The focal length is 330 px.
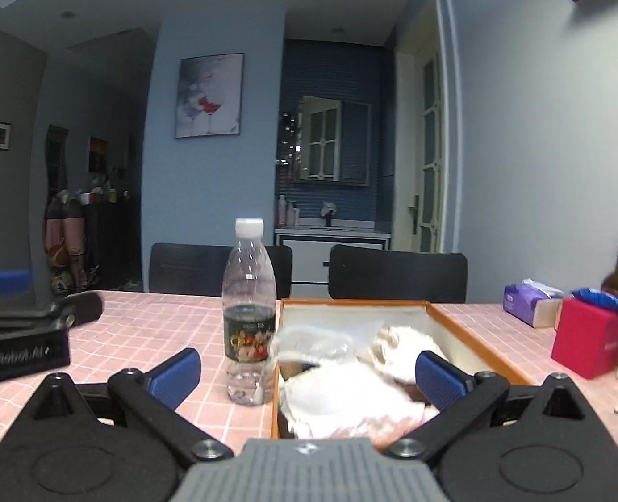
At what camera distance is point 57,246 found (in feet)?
7.973

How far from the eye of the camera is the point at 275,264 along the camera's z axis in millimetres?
906

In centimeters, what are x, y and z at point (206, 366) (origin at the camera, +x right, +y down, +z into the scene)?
(-15.7, 17.3, 47.0)

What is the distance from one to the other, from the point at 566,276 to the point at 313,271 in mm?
1734

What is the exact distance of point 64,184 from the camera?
256.4 cm

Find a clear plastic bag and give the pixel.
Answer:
(315, 342)

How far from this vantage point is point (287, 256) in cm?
91.6

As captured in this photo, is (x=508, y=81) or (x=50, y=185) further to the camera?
(x=50, y=185)

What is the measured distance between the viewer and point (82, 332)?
21.12 inches

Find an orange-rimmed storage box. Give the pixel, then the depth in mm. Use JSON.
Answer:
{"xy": [457, 342], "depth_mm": 361}

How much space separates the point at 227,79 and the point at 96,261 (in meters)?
2.106

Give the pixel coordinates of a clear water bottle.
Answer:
(248, 311)

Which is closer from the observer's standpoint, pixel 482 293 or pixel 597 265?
pixel 597 265

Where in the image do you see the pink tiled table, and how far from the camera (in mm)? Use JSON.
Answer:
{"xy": [136, 329], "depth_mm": 592}

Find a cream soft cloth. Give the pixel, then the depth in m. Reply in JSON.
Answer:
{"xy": [399, 345], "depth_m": 0.353}

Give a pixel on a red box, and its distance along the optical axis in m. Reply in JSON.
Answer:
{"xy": [589, 342], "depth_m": 0.406}

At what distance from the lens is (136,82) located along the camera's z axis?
326.2cm

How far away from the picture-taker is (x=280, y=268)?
907 millimetres

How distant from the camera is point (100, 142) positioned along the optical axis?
309.8 cm

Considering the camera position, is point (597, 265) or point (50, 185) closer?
point (597, 265)

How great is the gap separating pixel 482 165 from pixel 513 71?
39.0cm

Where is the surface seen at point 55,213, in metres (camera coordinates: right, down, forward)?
(-2.384, -0.401, 2.477)

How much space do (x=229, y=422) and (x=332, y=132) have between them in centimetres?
259.9
